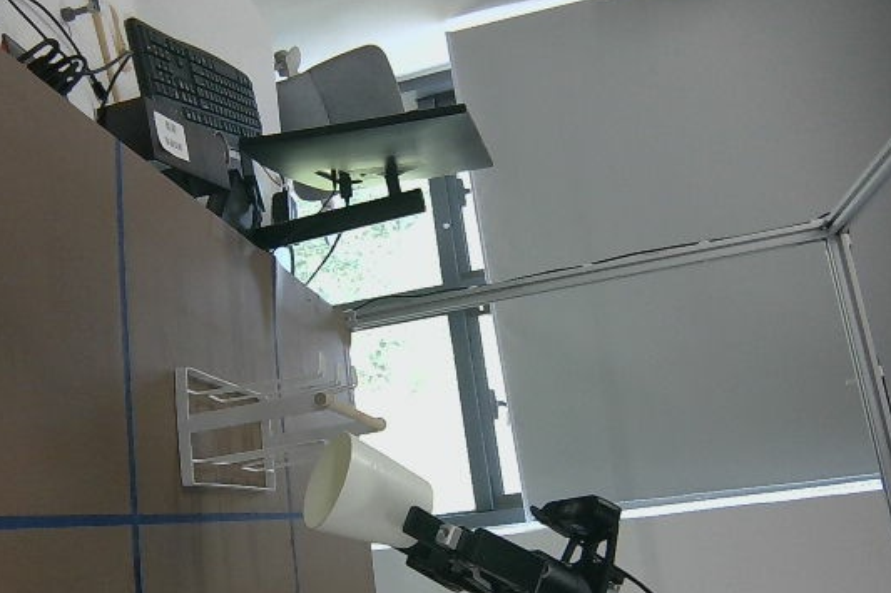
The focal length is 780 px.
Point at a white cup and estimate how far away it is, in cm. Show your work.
Pixel: (363, 495)
Edge pixels: (314, 472), (404, 519)
Size in pixels = sqrt((404 - 314)**2 + (519 - 472)**2) = 102 px
True size ~ 8.9 cm
Distance from the camera = focal length * true size / size in pixels = 780 * 8.9 / 102 = 68.1 cm
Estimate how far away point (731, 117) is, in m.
2.637
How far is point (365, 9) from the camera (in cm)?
262.3
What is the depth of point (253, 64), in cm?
158.7
